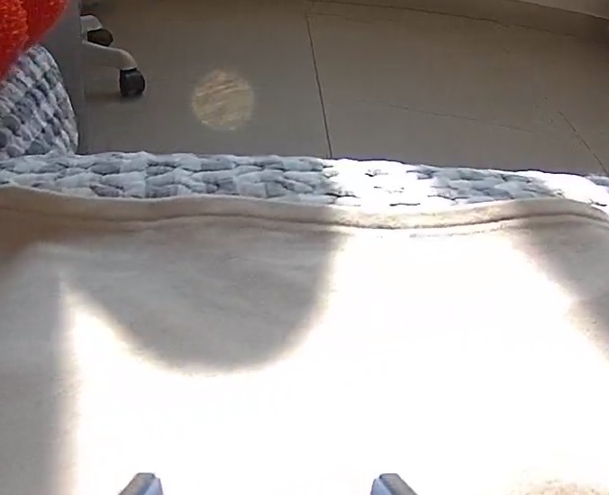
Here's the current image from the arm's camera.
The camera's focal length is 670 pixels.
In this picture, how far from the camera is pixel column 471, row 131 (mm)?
1406mm

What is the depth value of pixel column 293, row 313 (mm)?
256mm

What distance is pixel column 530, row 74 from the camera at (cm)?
176.5cm

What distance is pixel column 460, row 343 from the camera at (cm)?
24.5cm

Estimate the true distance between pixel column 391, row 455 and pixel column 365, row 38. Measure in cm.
176.7cm

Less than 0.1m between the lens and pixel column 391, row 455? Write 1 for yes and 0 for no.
0

